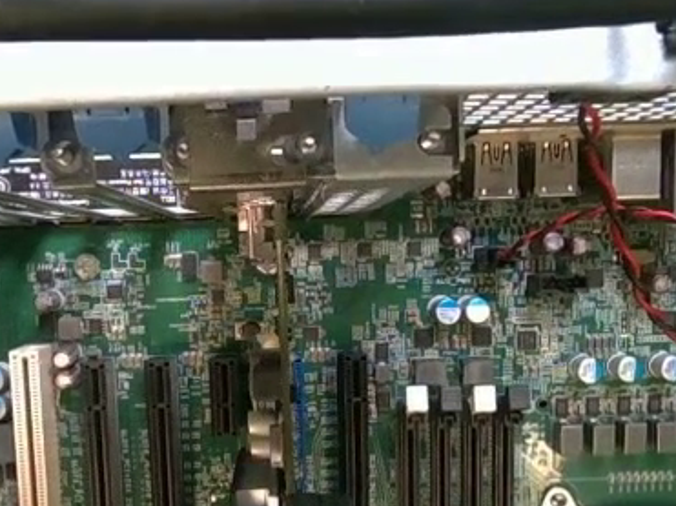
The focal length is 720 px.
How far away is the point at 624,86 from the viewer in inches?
3.29

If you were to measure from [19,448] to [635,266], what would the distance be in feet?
0.659

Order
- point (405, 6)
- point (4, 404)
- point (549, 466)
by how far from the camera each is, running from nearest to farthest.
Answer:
1. point (405, 6)
2. point (4, 404)
3. point (549, 466)

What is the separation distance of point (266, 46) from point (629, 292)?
0.638 ft

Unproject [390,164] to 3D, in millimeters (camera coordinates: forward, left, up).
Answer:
(123, -8, 14)

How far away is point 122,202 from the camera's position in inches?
6.38

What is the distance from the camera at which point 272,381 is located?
0.169 metres

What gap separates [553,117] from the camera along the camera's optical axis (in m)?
0.195

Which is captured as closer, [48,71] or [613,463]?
[48,71]

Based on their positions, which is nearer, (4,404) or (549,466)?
(4,404)

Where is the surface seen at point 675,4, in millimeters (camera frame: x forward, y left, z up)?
(75, -32, 24)

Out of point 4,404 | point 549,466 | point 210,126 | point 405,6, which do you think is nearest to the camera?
point 405,6

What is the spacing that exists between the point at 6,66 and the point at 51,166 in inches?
1.74

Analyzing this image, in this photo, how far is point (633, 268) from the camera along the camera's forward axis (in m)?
0.234

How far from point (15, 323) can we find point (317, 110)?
0.151 metres

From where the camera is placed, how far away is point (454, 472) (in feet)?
0.762

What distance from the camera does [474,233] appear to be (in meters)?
0.236

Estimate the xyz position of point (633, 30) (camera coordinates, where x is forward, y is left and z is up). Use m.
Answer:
(0.083, -0.032, 0.024)

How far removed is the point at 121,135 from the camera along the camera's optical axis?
0.108 meters

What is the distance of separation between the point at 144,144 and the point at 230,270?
121 mm

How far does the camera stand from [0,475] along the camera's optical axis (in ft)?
0.722

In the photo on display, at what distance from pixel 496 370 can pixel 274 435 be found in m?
0.103

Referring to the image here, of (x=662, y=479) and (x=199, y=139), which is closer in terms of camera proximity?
(x=199, y=139)
